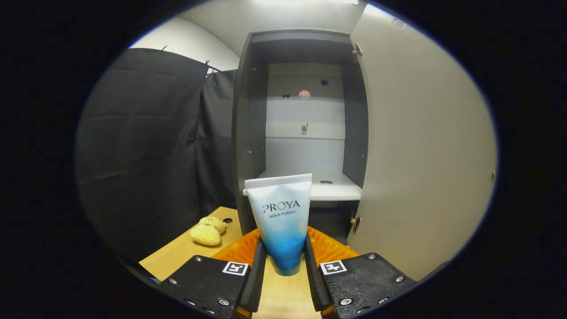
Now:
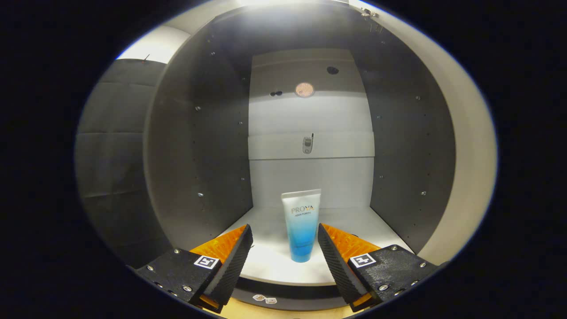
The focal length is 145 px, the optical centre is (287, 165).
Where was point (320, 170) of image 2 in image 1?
[310, 145]
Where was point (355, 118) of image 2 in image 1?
[335, 116]
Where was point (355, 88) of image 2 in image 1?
[338, 95]
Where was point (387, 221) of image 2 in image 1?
[353, 180]
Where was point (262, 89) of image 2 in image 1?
[276, 91]
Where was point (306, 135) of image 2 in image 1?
[303, 123]
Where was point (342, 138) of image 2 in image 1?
[325, 127]
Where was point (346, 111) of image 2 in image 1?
[329, 111]
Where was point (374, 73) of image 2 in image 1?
[350, 88]
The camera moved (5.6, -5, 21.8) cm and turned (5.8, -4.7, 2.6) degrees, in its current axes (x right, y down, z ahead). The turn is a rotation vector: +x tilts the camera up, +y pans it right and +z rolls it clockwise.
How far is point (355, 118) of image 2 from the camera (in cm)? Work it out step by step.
Match in image 1: (335, 116)
Lens distortion: too large to triangulate
Estimated depth ≈ 31.6 cm
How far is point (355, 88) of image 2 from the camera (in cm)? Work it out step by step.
Match in image 1: (338, 95)
Lens distortion: too large to triangulate
Estimated depth ≈ 31.0 cm
